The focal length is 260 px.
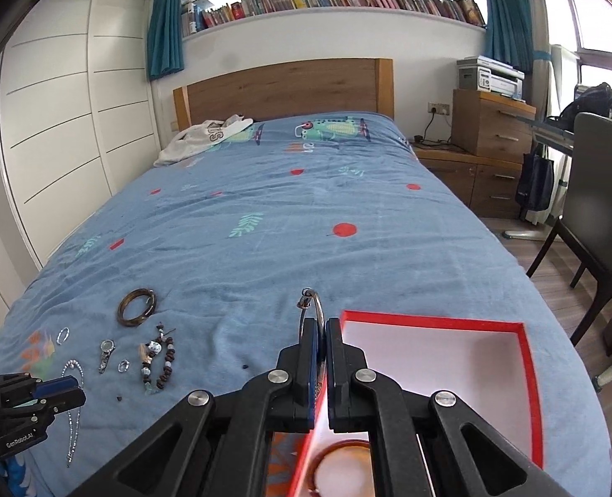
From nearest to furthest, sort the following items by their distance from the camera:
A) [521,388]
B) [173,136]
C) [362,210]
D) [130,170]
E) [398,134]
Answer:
[521,388], [362,210], [398,134], [130,170], [173,136]

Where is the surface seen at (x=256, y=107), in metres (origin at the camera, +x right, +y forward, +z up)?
(-0.353, 1.557, 0.974)

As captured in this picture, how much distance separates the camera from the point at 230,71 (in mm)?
1452

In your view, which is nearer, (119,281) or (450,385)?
(450,385)

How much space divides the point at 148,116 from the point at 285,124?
1261mm

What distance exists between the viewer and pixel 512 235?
1.22 meters

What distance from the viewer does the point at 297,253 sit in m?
0.42

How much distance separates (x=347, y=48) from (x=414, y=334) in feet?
5.86

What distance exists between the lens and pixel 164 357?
0.26m

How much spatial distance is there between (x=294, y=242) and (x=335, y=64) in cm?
150.7

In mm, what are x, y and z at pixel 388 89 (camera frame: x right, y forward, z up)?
(519, 1385, 1052)

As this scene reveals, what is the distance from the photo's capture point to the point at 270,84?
57.69 inches

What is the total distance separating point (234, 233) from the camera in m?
0.50

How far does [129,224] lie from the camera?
1.987ft

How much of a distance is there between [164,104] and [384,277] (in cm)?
216.7

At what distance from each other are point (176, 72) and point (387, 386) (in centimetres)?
224.5

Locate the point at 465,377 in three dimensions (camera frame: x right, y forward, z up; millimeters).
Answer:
(162, 201, -132)

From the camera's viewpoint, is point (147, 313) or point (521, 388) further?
point (147, 313)

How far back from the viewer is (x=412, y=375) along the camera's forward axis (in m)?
0.22

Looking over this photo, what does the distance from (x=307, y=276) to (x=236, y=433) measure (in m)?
0.32

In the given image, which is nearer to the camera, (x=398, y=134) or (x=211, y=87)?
(x=398, y=134)

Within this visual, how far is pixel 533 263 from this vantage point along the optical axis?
0.78 meters

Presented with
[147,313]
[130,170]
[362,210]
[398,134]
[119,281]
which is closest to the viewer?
[147,313]
